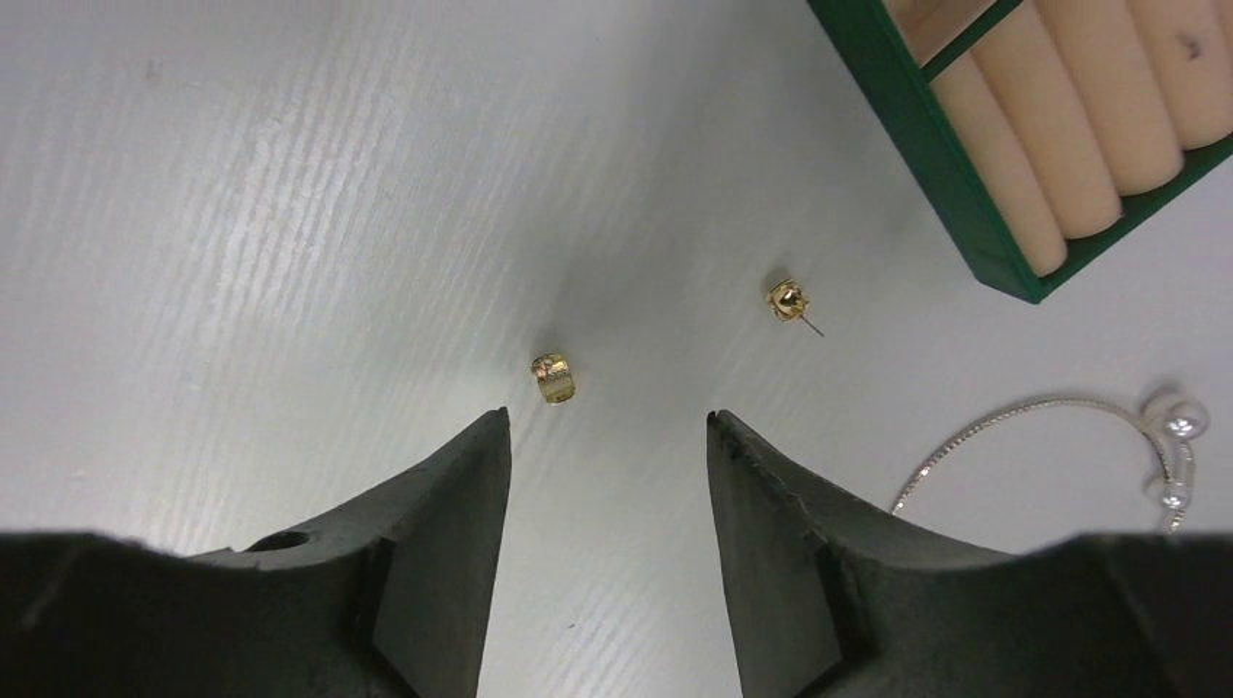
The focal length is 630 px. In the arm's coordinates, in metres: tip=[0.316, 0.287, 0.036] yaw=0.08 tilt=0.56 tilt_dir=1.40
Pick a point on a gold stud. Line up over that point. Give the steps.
Gold stud: pixel (550, 370)
Spot straight below the gripper: (593, 381)
Error right in the image ≈ -0.013 m
Error up in the image ≈ 0.005 m
Image right, in the arm's axes = (cos(yaw), sin(yaw)) = (cos(0.08), sin(0.08)) = (0.997, 0.080)
Image up, in the arm's axes = (-sin(yaw), cos(yaw)) = (-0.080, 0.997)
Move = error right · image right + error up · image up = -0.013 · (0.997, 0.080) + 0.005 · (-0.080, 0.997) = (-0.013, 0.004) m
Goal = tip + move = (0.316, 0.287) + (-0.013, 0.004) = (0.303, 0.291) m
Length of the move = √((-0.013)² + 0.004²) = 0.014 m
Already lined up (within 0.02 m)? 0.014 < 0.02, so yes
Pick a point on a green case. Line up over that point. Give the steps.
Green case: pixel (918, 138)
Spot straight below the gripper: (593, 381)
Error right in the image ≈ 0.075 m
Error up in the image ≈ 0.063 m
Image right, in the arm's axes = (cos(yaw), sin(yaw)) = (cos(0.08), sin(0.08)) = (0.997, 0.080)
Image up, in the arm's axes = (-sin(yaw), cos(yaw)) = (-0.080, 0.997)
Move = error right · image right + error up · image up = 0.075 · (0.997, 0.080) + 0.063 · (-0.080, 0.997) = (0.070, 0.069) m
Goal = tip + move = (0.316, 0.287) + (0.070, 0.069) = (0.386, 0.356) m
Length of the move = √(0.070² + 0.069²) = 0.098 m
Already lined up (within 0.02 m)? 0.098 ≥ 0.02, so no
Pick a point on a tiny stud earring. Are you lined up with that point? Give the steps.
Tiny stud earring: pixel (785, 298)
Spot straight below the gripper: (593, 381)
Error right in the image ≈ 0.051 m
Error up in the image ≈ 0.022 m
Image right, in the arm's axes = (cos(yaw), sin(yaw)) = (cos(0.08), sin(0.08)) = (0.997, 0.080)
Image up, in the arm's axes = (-sin(yaw), cos(yaw)) = (-0.080, 0.997)
Move = error right · image right + error up · image up = 0.051 · (0.997, 0.080) + 0.022 · (-0.080, 0.997) = (0.049, 0.026) m
Goal = tip + move = (0.316, 0.287) + (0.049, 0.026) = (0.365, 0.313) m
Length of the move = √(0.049² + 0.026²) = 0.055 m
Lined up (within 0.02 m)? 0.055 ≥ 0.02, so no
